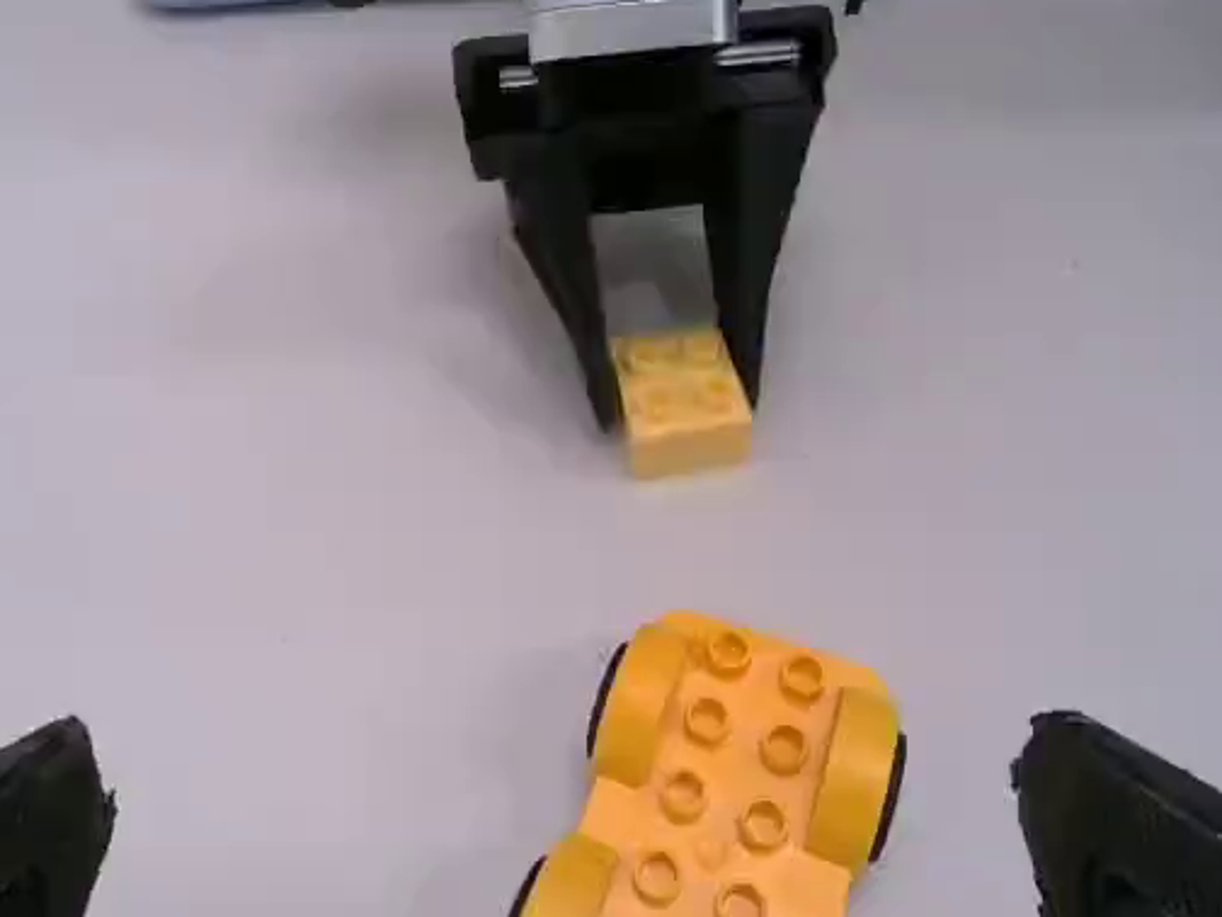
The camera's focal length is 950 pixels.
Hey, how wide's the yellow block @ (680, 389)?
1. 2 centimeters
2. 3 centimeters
2
